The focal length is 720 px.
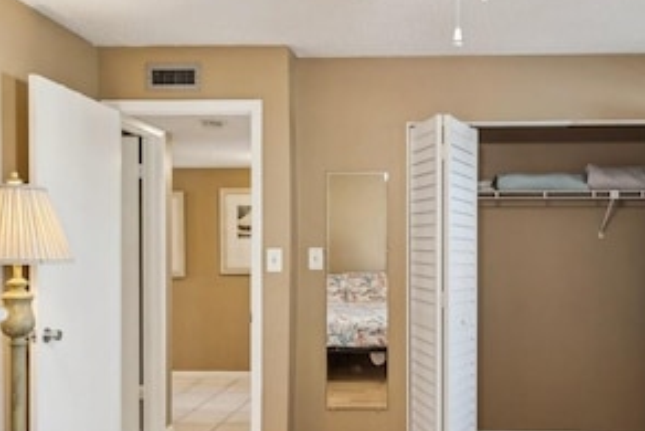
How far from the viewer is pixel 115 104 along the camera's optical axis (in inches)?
161

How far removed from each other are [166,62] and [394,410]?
7.50ft

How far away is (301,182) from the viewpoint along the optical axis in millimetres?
4136

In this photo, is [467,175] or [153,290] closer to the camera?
[467,175]

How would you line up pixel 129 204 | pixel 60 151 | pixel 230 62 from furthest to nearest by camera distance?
pixel 129 204
pixel 230 62
pixel 60 151

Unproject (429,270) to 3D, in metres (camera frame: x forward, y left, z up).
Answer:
(3.69, -0.57, -0.29)

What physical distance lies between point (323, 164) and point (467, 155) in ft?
2.73

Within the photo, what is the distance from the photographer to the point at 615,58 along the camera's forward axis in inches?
154

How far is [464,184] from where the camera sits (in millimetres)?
3741

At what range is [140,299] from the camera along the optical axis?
198 inches

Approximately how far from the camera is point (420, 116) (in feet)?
13.3

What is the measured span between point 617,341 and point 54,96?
3.55 meters

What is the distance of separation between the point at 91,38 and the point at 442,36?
6.01 ft

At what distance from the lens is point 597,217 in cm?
453

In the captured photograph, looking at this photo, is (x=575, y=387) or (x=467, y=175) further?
(x=575, y=387)

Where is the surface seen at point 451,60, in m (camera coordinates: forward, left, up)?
(4.03, -0.74, 0.86)

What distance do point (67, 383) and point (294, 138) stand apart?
1.73 metres

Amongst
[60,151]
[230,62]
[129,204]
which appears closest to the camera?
[60,151]

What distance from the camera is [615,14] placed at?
10.6ft

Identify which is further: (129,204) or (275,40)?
(129,204)

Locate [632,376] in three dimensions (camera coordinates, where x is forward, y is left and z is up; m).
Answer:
(4.43, -2.04, -1.05)

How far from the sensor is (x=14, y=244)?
2752 mm

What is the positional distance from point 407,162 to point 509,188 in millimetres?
796
